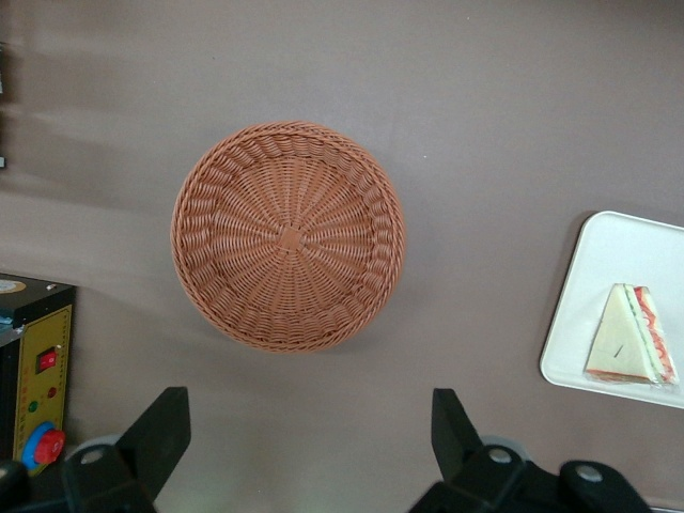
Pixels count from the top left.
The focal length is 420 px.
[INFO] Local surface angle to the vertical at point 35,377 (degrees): 1
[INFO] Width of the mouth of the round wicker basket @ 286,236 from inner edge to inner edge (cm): 27.5
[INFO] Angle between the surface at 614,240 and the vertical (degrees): 90
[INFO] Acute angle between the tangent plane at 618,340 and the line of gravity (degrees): 2
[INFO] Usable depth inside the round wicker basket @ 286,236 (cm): 4.2
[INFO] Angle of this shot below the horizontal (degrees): 80
